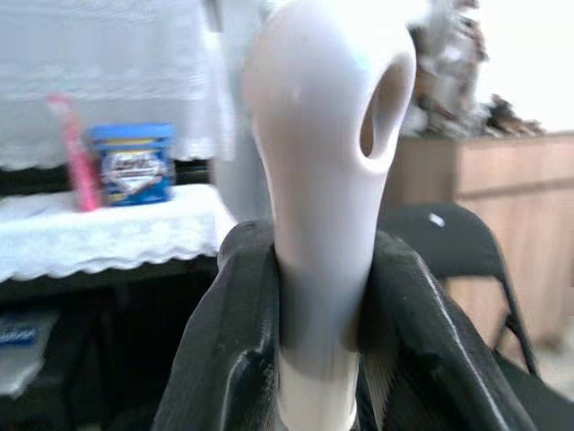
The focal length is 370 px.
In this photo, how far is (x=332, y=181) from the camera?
0.063 m

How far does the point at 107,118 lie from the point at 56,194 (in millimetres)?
222

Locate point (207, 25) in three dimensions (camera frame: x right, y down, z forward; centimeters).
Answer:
(-21.8, -48.7, 94.5)

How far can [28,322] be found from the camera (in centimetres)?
80.0

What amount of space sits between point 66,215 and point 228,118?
0.465 m

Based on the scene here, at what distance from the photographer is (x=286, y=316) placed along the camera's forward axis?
0.258ft

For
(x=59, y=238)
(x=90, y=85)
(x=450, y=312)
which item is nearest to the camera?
(x=450, y=312)

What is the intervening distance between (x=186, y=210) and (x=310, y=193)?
75.1cm

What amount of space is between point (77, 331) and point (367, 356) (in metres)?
0.940

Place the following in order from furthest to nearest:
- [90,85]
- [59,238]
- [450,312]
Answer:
1. [90,85]
2. [59,238]
3. [450,312]

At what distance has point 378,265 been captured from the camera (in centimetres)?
7.2

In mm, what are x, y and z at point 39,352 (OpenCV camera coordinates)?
(-528, 293, 761)

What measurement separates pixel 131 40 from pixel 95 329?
27.75 inches

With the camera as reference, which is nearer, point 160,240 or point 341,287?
point 341,287

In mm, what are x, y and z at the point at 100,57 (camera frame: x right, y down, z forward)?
(-464, -376, 879)

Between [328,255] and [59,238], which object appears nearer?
[328,255]

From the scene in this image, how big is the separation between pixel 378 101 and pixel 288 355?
2.33 inches

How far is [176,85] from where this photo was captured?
925mm

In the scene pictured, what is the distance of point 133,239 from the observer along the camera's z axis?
74.7 centimetres

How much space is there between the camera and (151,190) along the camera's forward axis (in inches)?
32.11

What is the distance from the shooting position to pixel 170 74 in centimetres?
91.9

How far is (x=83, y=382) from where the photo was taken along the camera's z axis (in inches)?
33.50
